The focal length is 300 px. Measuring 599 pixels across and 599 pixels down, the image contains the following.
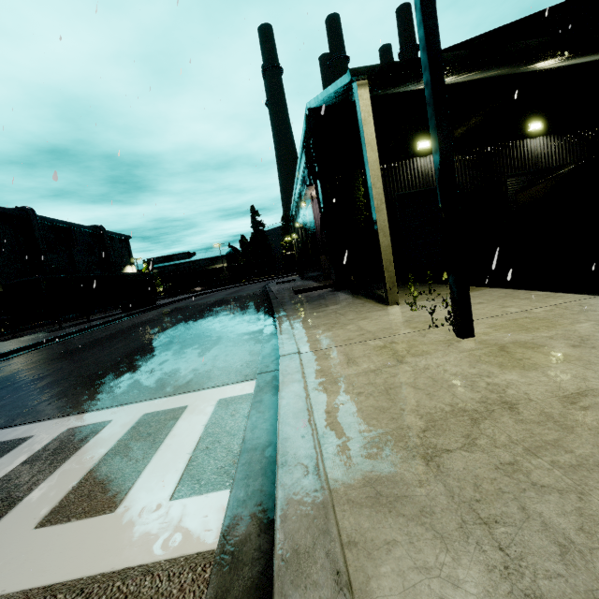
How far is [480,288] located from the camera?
7.53m

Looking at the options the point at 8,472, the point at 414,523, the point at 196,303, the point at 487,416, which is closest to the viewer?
the point at 414,523

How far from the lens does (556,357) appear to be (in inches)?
120

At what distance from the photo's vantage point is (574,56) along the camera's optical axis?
29.9 feet

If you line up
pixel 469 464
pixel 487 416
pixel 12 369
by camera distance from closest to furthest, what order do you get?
pixel 469 464
pixel 487 416
pixel 12 369

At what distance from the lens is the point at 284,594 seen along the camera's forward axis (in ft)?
4.12

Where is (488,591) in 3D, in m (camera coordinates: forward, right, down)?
(1.16, 0.73, 1.13)

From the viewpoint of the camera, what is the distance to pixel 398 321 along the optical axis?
5.68 m

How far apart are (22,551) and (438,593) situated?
2739 mm

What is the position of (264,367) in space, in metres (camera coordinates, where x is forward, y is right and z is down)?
(5.00, -0.59, 1.13)

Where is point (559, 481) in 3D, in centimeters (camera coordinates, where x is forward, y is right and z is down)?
(159, 138, 97)

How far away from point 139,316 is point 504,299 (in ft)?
77.8

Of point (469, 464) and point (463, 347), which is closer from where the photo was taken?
point (469, 464)

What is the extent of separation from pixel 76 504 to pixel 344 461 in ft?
7.59

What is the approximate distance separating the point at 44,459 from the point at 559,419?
4.97 metres

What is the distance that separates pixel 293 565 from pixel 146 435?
281 centimetres

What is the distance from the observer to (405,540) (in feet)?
4.66

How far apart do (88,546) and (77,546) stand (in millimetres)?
93

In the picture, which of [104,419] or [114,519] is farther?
[104,419]

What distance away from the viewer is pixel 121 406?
4.61m

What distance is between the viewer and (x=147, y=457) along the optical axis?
10.00 ft

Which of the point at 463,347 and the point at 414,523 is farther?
the point at 463,347

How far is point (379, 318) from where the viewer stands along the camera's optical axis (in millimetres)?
6203
